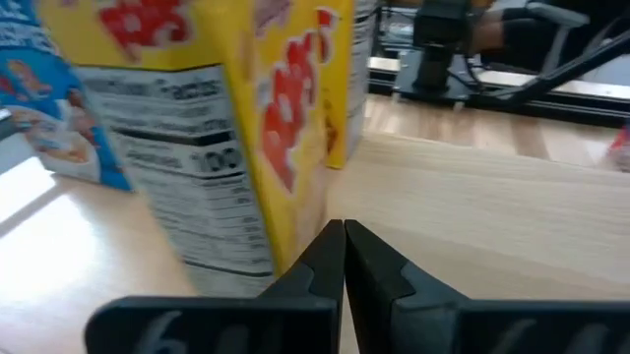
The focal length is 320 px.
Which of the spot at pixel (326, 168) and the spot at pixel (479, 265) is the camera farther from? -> The spot at pixel (326, 168).
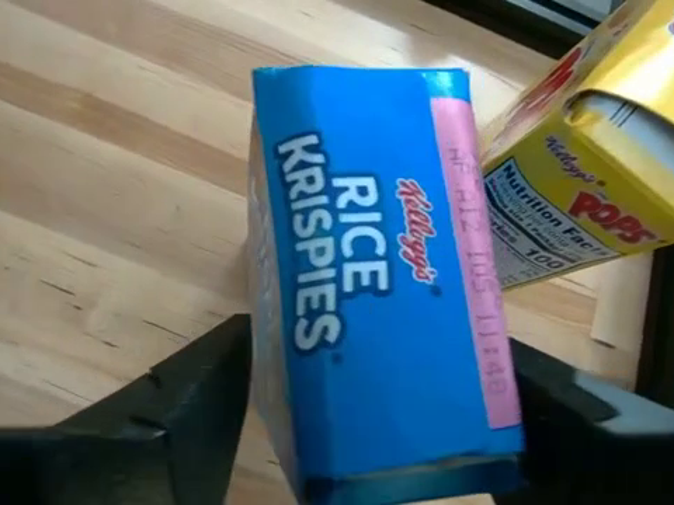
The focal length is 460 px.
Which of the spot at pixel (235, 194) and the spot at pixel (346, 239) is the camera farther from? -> The spot at pixel (235, 194).
